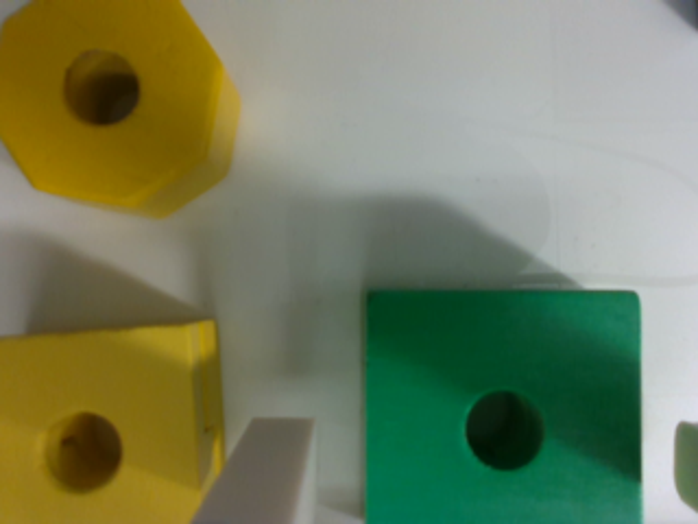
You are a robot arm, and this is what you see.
Question: Does the photo show a green block? True or false?
Answer: true

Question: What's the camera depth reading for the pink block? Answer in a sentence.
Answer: I can't find the pink block in this picture.

Question: Locate a yellow square block and estimate the distance from the camera (inches).
Answer: <103, 411>, 5.6in

